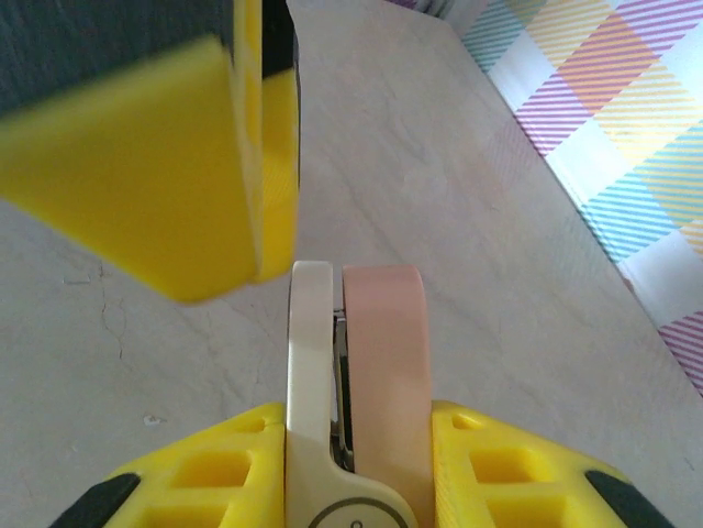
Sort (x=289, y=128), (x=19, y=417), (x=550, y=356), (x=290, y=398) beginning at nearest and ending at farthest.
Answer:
1. (x=290, y=398)
2. (x=289, y=128)
3. (x=19, y=417)
4. (x=550, y=356)

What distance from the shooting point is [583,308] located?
45.6cm

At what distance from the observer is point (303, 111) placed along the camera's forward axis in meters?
0.411

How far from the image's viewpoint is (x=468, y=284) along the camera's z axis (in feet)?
1.282

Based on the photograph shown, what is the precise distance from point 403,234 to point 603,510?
33.7cm

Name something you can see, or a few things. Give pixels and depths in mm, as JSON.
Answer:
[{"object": "stapler", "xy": [379, 352], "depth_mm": 81}]

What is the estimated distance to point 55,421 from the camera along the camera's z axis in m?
0.202

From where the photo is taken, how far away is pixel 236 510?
0.056 m

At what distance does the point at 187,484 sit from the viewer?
0.211ft

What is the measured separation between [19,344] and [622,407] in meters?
0.469

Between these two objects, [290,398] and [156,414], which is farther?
[156,414]

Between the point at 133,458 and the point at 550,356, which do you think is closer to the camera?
the point at 133,458

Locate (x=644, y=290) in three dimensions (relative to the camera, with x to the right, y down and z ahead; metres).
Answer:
(0.359, 0.031, 0.516)

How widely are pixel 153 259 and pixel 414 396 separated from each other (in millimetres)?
51

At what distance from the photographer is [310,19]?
1.674 feet

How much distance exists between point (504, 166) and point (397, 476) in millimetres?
527

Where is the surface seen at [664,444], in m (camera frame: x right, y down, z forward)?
(0.296, 0.167, 0.399)

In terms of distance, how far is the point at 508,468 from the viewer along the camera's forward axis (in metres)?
0.069
